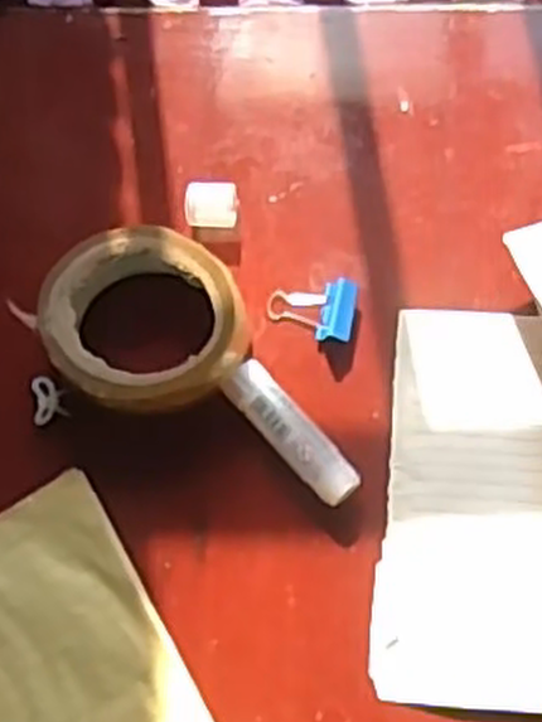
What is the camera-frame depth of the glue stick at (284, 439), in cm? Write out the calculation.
Edges: (234, 369), (350, 496)
Real span parallel to the image plane ≈ 8.9 cm
Span in the image = √((350 − 234)² + (496 − 369)²) = 172 px
Focal length ≈ 1010 px
Distance = focal length × real span ÷ span in the image = 1010 × 8.9 ÷ 172 = 52.3 cm
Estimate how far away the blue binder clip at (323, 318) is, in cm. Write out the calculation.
Edges: (266, 310), (358, 310)
Real span parallel to the image plane ≈ 4.9 cm
Span in the image = 358 − 266 = 92 px
Distance = focal length × real span ÷ span in the image = 1010 × 4.9 ÷ 92 = 53.8 cm
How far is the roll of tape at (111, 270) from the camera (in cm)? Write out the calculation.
Edges: (32, 319), (247, 319)
Real span parallel to the image plane ≈ 11.2 cm
Span in the image = 247 − 32 = 215 px
Distance = focal length × real span ÷ span in the image = 1010 × 11.2 ÷ 215 = 52.6 cm
